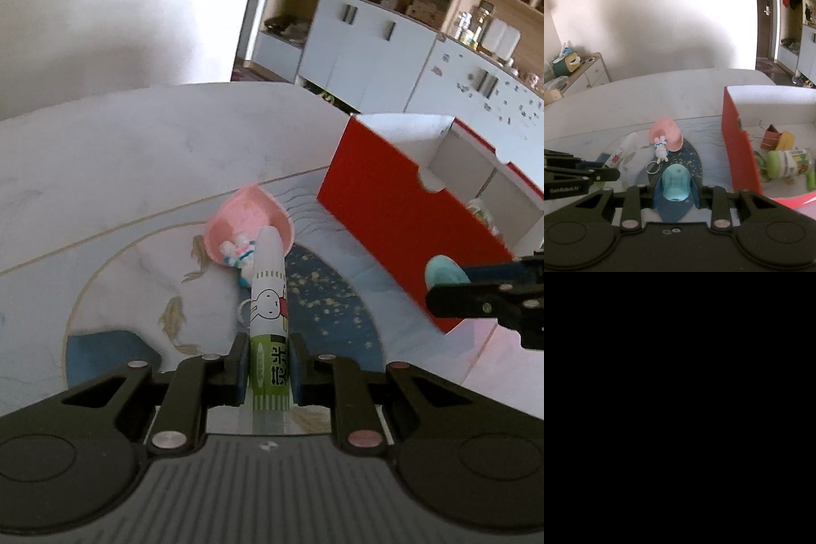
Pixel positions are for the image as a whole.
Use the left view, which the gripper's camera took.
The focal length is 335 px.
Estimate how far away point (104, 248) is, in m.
0.26
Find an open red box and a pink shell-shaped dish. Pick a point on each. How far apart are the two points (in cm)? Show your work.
Open red box: pixel (387, 218), depth ≈ 29.8 cm
Pink shell-shaped dish: pixel (247, 218), depth ≈ 25.3 cm
Difference across the image ≈ 12.8 cm
Depth difference = 29.8 - 25.3 = 4.5 cm
Straight-line distance = √(difference across the image² + depth difference²) = √(12.8² + 4.5²) = 13.6 cm
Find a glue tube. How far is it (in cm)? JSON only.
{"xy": [269, 294], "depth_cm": 15.8}
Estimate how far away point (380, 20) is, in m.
1.66
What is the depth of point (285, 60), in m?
2.42
